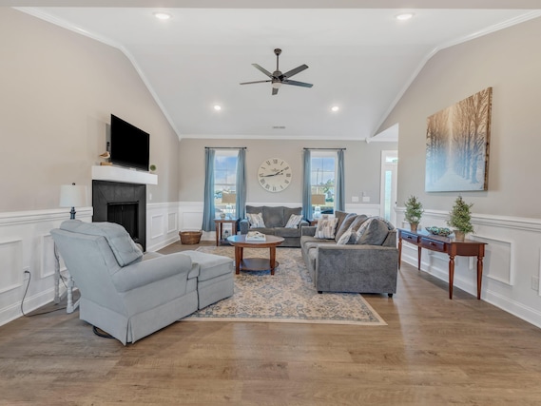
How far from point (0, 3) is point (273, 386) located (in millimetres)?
3126

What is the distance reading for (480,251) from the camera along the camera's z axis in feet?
9.71

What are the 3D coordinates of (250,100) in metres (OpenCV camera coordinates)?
(-0.42, -2.13, 5.30)

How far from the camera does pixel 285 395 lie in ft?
5.16

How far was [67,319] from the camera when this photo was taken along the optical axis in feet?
7.95

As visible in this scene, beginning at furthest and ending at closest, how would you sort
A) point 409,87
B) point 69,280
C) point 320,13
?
point 409,87 → point 320,13 → point 69,280

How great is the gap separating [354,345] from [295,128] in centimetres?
518

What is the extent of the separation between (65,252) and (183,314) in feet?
3.78

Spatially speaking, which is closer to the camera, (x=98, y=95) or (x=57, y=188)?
(x=57, y=188)

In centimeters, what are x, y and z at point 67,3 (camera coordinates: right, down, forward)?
(-136, -134, 169)

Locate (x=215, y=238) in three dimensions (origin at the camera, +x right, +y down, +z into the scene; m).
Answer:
(-1.47, 0.93, 6.77)

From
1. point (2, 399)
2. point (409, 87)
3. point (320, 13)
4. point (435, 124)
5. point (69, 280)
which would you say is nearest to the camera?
point (2, 399)

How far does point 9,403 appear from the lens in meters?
1.46

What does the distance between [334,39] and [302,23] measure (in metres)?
0.63

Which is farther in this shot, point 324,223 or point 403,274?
point 324,223

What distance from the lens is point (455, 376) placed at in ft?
5.80

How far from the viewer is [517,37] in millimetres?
2752

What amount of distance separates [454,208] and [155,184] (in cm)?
513

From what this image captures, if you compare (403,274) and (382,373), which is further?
(403,274)

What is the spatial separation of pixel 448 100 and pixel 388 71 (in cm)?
124

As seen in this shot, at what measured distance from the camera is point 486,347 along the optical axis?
6.90 ft

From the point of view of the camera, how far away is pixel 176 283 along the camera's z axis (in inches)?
91.7

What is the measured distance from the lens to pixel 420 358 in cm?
194
